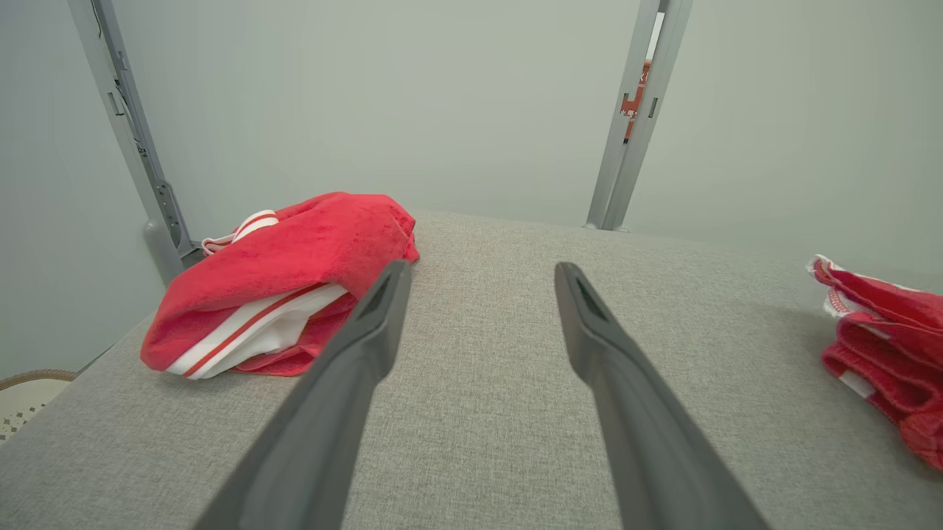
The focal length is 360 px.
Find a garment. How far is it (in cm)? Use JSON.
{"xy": [256, 306], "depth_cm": 21.6}
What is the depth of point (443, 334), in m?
0.270
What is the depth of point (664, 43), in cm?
59.2
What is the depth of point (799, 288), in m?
0.359
